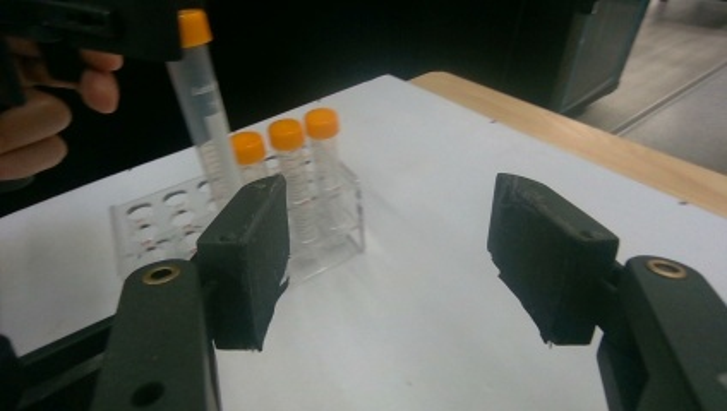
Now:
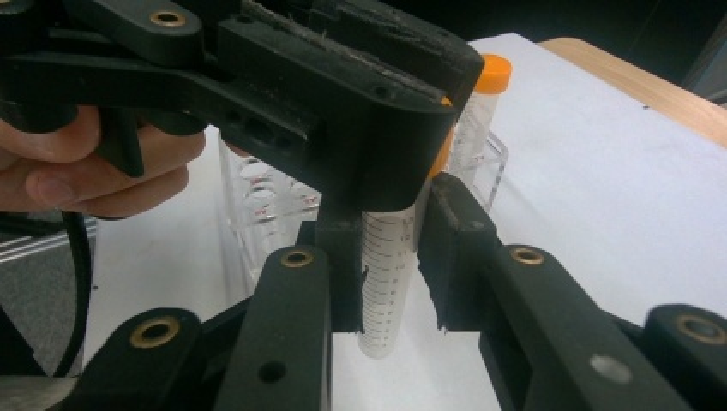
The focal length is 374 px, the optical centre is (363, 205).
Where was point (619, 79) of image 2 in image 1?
[476, 101]
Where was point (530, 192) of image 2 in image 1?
[403, 207]
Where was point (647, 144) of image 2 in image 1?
[493, 151]
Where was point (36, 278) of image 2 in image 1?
out of view
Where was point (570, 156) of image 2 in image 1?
[434, 171]
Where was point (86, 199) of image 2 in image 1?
out of view
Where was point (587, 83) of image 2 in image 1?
[446, 108]
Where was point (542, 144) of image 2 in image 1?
[412, 165]
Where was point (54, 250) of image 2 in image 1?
out of view
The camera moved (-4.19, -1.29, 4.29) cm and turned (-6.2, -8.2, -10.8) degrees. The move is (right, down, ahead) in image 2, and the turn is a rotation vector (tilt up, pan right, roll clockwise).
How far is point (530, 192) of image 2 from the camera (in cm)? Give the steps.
In image 1: (403, 207)
Lens distortion: small
With the camera's turn undone = (403, 207) rotated by (6.2, 8.2, 10.8) degrees = (461, 179)
Shift in x = 461 - 530 = -69 px
Pixels from centre = 461 - 363 = 98 px
Depth = (focal length × move right - pixels from centre × move ahead) / shift = (374 × (-4.19) - 98 × 4.29) / (-69) = (-1567.06 - 420.42) / (-69) = -1987.48 / (-69) = 28.8 cm
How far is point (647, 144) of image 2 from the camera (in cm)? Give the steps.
In image 1: (493, 151)
Lens distortion: small
With the camera's turn undone = (493, 151) rotated by (6.2, 8.2, 10.8) degrees = (572, 137)
Shift in x = 572 - 647 = -75 px
Pixels from centre = 572 - 363 = 209 px
Depth = (focal length × move right - pixels from centre × move ahead) / shift = (374 × (-4.19) - 209 × 4.29) / (-75) = (-1567.06 - 896.61) / (-75) = -2463.67 / (-75) = 32.8 cm
